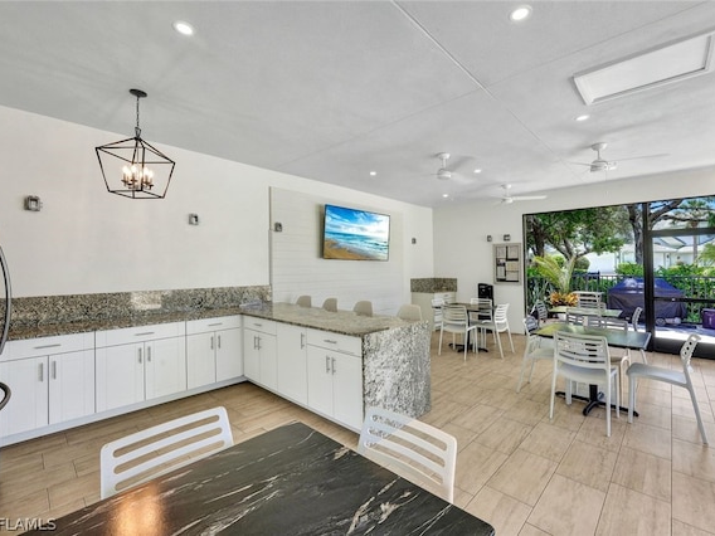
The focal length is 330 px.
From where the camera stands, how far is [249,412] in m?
3.42

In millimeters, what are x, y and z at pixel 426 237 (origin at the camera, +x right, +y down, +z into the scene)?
(1696, -756, 8015)

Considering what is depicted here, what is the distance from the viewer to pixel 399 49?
2218 mm

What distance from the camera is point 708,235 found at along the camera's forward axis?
4.90 metres

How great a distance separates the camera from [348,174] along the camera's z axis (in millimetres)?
5224

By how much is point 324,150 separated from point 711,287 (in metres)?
6.18

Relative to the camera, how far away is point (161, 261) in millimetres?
4029

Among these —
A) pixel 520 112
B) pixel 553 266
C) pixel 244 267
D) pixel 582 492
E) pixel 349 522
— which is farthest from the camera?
pixel 553 266

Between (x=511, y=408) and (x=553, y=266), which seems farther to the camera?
(x=553, y=266)

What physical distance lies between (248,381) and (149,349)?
4.25 feet

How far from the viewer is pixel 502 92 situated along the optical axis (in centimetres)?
274

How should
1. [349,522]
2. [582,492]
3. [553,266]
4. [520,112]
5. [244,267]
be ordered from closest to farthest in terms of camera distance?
[349,522] → [582,492] → [520,112] → [244,267] → [553,266]

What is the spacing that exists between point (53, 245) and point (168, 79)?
81.7 inches

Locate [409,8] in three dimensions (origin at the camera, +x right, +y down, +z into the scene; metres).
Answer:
(0.30, -1.48, 1.87)

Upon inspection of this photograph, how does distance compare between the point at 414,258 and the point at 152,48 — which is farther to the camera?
the point at 414,258

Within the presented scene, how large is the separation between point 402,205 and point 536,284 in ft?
11.3

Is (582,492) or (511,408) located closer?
(582,492)

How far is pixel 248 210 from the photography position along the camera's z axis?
4793 millimetres

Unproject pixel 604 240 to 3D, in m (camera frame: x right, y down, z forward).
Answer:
(5.01, -0.55, 6.48)

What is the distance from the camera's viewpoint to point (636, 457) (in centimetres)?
244

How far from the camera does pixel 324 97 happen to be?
9.47 ft

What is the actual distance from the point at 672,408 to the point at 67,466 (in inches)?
214

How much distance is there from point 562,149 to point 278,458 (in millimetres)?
4520
